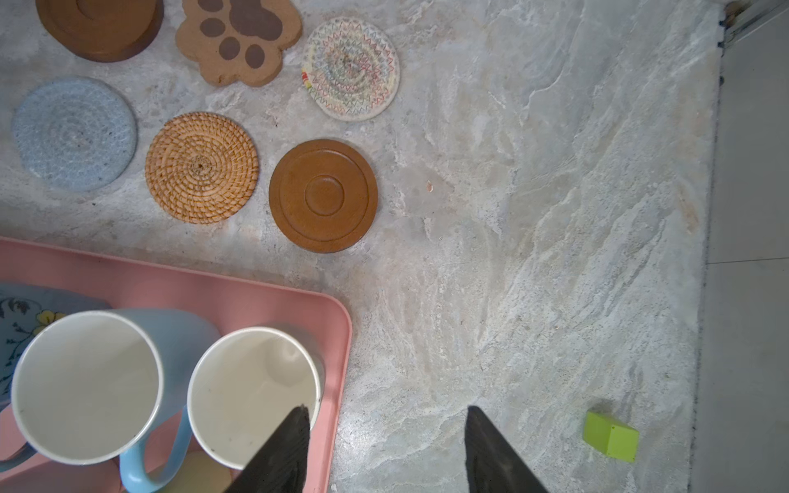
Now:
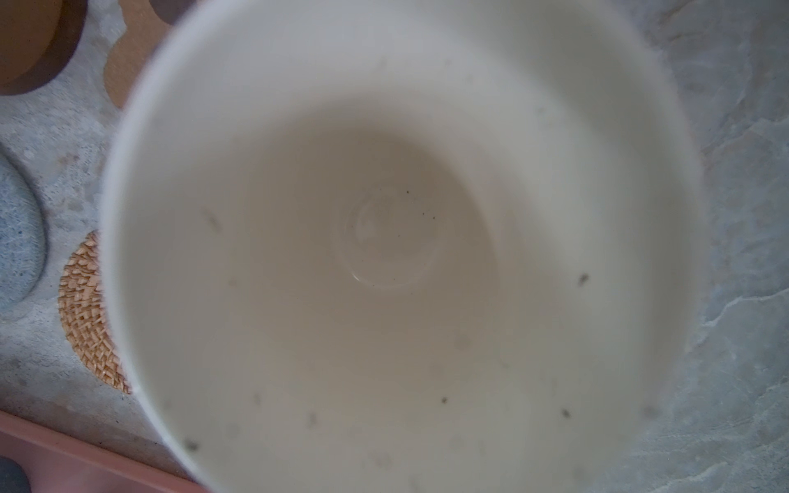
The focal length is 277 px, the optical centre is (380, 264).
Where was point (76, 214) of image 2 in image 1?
[156, 117]
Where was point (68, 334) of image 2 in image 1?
[151, 189]
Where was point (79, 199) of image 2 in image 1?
[158, 109]
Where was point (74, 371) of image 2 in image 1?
[152, 220]
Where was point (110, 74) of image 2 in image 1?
[178, 38]
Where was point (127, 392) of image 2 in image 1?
[192, 220]
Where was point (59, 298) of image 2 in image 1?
[146, 166]
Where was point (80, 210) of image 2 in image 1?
[158, 114]
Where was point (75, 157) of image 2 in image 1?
[156, 86]
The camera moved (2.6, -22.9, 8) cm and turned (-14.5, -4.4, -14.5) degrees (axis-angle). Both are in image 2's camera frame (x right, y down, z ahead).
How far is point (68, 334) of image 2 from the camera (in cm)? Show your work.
Same point in image 1: (151, 189)
Lens distortion: small
With the camera's turn undone = (151, 189) rotated by (14.5, 4.4, 14.5) degrees = (194, 55)
Shift in y = 55 − 334 = -279 px
Pixels from centre = 55 − 264 = -209 px
Depth = (focal length × move down − pixels from centre × move ahead) / shift = (277 × (-22.9) − (-209) × 8) / (-279) = (-6343.3 − (-1672)) / (-279) = -4671.3 / (-279) = 16.7 cm
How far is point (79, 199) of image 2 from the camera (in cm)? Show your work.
Same point in image 1: (158, 109)
Lens distortion: small, but non-square pixels can throw off triangulation
Depth by eye ≈ 16.4 cm
